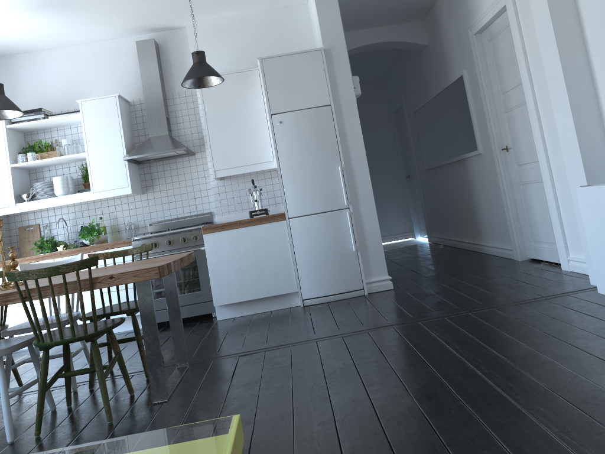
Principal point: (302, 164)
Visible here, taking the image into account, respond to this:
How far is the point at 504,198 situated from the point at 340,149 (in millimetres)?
1808

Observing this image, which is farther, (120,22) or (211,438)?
(211,438)

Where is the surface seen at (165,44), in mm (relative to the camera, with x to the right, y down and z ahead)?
(-1530, -1346, 5822)

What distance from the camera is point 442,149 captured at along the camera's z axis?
7035 mm

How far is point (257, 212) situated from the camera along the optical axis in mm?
5105

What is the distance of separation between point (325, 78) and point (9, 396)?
3.52 m

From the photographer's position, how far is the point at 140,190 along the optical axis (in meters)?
5.61

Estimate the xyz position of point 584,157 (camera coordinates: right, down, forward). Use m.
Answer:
(1.92, -0.05, 3.55)

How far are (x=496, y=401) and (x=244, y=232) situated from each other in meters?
3.08

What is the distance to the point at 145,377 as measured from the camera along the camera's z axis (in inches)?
130

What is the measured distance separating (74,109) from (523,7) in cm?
463

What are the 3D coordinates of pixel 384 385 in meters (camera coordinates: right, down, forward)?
(0.39, 1.04, 2.45)

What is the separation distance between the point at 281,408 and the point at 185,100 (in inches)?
159

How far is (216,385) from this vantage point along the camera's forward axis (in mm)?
2883

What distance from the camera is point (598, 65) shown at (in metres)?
3.51

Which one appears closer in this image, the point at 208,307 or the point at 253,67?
the point at 208,307

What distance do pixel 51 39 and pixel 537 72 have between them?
189 inches

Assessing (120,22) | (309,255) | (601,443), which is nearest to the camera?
(601,443)

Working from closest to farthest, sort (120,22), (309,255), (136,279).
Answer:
1. (136,279)
2. (309,255)
3. (120,22)

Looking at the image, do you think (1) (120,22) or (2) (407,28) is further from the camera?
(2) (407,28)

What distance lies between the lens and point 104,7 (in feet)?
16.4

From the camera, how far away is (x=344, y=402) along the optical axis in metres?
2.32

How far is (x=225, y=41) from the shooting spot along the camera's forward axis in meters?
5.70
